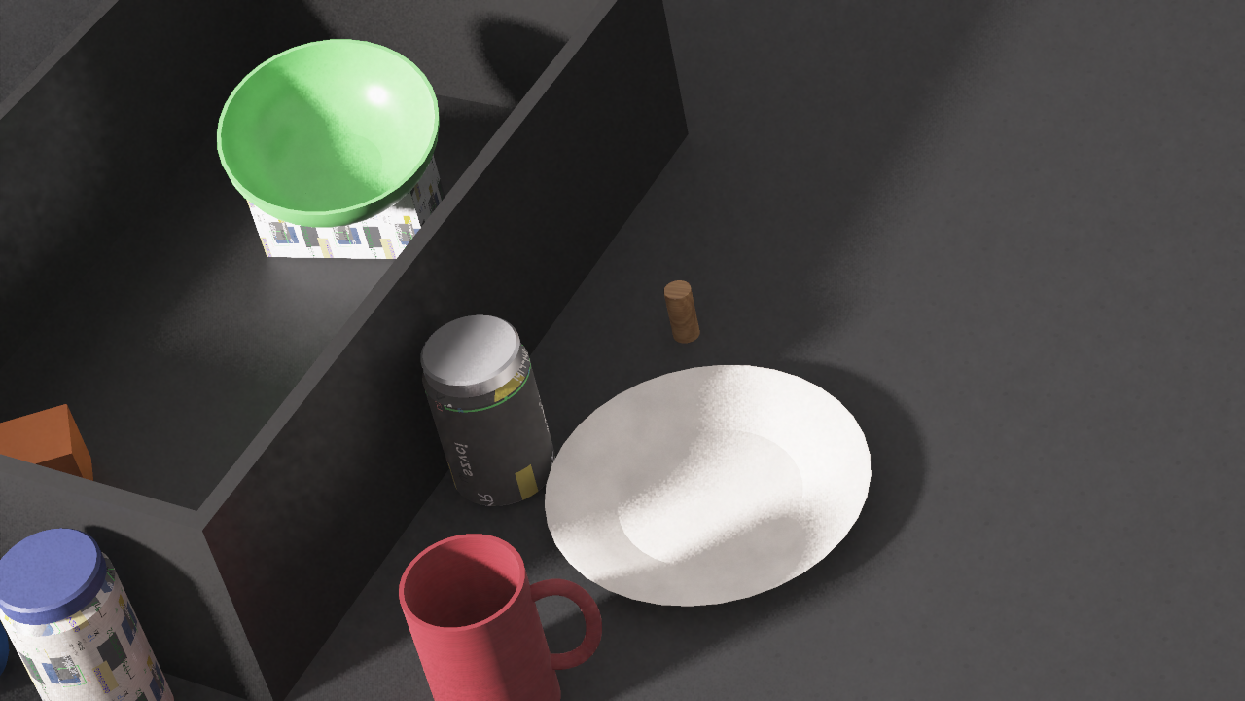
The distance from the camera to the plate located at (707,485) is 1.7 m.
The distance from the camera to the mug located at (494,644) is 1.5 m.
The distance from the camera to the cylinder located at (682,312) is 1.8 m.
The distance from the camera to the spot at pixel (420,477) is 1.7 m.
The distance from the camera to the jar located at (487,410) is 1.6 m.
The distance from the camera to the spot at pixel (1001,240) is 1.8 m.
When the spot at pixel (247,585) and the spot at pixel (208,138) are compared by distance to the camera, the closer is the spot at pixel (247,585).
